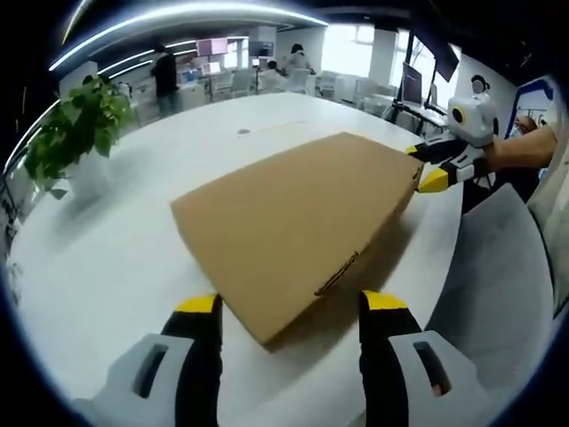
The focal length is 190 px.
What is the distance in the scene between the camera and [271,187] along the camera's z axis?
0.157 meters

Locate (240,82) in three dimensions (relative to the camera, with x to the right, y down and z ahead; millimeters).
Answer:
(-794, -2015, 2339)

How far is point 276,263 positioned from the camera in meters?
0.105

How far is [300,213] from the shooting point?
13.1 cm

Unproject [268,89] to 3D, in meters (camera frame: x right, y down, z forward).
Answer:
(-0.401, -2.084, 2.694)

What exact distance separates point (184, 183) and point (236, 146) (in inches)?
7.04

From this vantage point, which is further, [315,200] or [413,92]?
[413,92]

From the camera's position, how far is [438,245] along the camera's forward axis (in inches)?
9.82

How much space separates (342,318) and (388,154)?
223 mm

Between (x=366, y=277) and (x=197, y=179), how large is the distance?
34.2 centimetres

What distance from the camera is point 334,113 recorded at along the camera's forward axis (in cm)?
75.1

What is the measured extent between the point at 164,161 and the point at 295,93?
1026 millimetres

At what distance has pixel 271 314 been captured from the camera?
90 mm

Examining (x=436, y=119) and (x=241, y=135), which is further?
(x=436, y=119)

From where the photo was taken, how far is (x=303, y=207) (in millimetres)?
136

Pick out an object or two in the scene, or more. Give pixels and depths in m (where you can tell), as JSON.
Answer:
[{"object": "grey mesh chair", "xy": [502, 267]}, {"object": "potted green plant", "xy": [76, 124]}, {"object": "white round table", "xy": [107, 258]}, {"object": "flat brown cardboard shoe box", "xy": [293, 222], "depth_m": 0.125}]

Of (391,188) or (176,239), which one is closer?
(391,188)

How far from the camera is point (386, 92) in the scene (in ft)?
11.410
